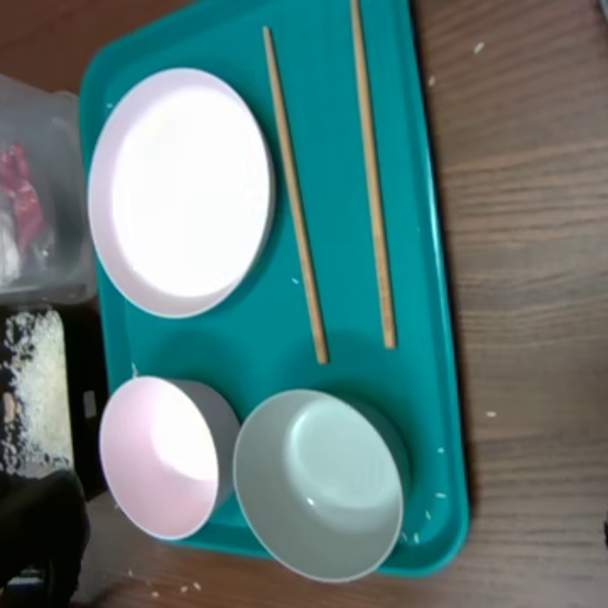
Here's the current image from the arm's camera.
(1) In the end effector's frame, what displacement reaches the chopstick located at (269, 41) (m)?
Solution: 0.057 meters to the left / 0.078 meters up / 0.361 meters forward
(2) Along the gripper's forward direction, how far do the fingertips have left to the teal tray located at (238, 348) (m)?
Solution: 0.295 meters
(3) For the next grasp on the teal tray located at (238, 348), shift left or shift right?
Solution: left
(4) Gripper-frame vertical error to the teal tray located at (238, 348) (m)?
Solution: 0.137 meters down
